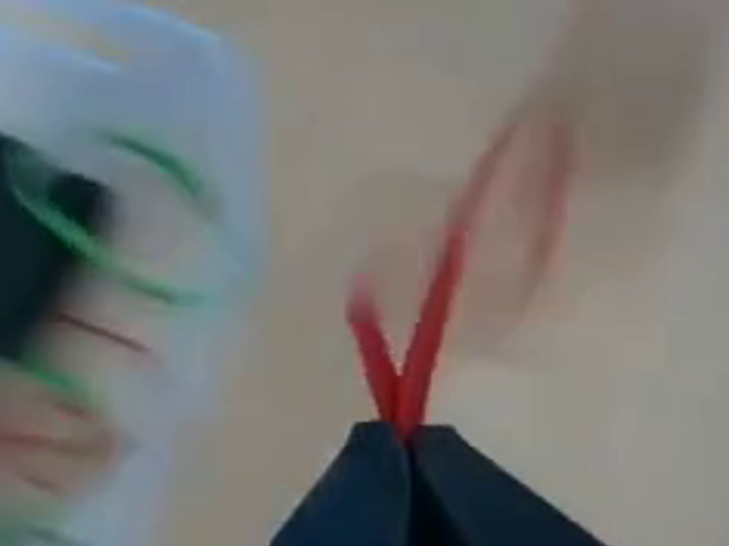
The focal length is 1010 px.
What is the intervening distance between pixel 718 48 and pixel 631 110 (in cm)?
3.2

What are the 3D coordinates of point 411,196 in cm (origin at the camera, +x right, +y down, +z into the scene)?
(1.3, -2.2, 29.7)

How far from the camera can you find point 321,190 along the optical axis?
0.30 m

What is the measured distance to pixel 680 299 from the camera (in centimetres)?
28.4

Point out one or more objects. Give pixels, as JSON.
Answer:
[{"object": "red rubber band", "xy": [423, 349]}]

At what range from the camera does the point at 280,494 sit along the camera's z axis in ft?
0.90

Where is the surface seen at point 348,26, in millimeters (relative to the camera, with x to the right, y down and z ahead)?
(-6, -77, 316)

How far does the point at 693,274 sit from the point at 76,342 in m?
0.18

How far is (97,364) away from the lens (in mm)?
286

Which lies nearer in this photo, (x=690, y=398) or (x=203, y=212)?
(x=690, y=398)

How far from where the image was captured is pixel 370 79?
1.017 feet

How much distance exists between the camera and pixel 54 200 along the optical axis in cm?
29.0

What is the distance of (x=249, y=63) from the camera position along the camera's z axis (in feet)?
1.03

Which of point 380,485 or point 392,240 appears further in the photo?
point 392,240

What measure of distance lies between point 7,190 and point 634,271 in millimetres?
180

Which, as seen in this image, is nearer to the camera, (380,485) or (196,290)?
(380,485)

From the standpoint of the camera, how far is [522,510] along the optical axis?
0.08 m
